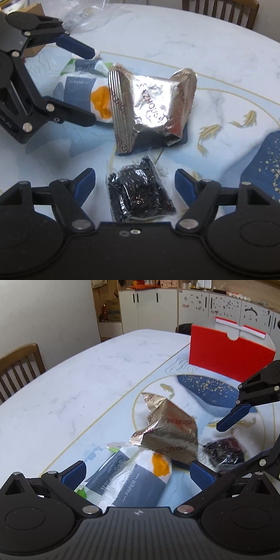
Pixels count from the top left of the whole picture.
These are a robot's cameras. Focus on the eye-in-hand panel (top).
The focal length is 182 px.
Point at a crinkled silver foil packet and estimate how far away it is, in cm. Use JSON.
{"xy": [154, 106], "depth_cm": 17.2}
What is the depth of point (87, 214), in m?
0.161
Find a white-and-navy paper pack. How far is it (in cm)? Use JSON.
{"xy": [81, 87], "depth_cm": 20.2}
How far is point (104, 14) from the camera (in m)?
0.438
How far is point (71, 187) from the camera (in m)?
0.097
